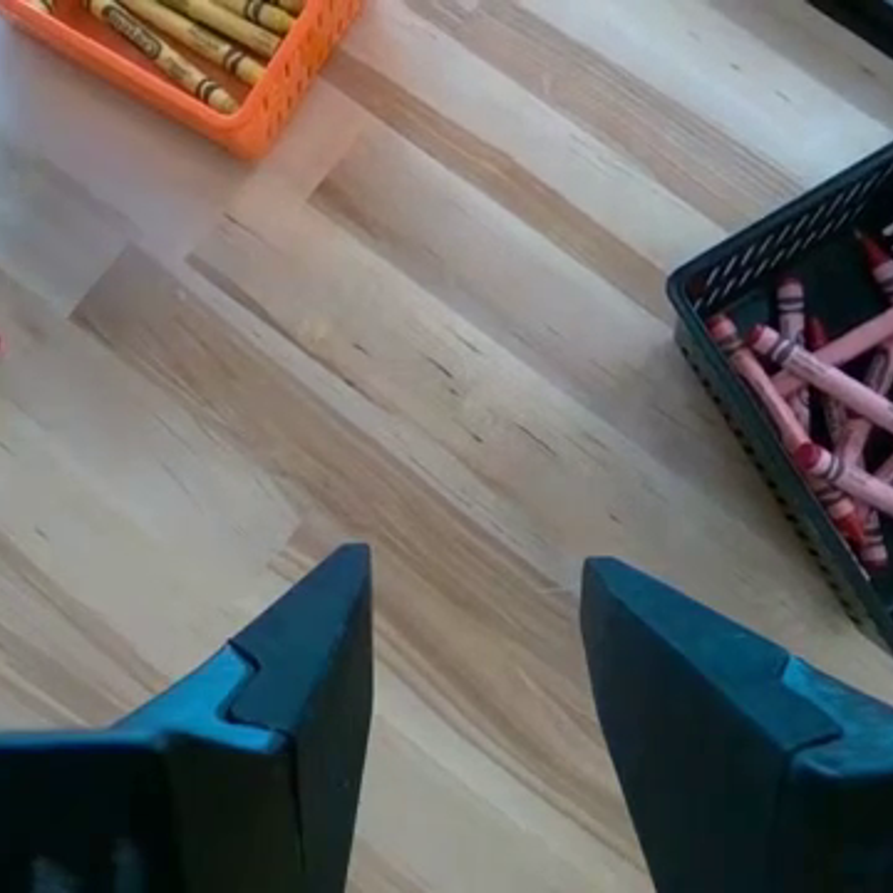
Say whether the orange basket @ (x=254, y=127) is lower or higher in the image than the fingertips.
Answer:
higher
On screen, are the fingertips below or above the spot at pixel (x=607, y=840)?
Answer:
above
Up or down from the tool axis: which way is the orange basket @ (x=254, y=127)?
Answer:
up
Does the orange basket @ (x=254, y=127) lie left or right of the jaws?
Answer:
left
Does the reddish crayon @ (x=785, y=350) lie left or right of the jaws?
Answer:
right
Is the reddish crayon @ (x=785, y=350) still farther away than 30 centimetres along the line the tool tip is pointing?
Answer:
no
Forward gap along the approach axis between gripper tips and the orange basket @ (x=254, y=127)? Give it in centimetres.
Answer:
20.6 centimetres
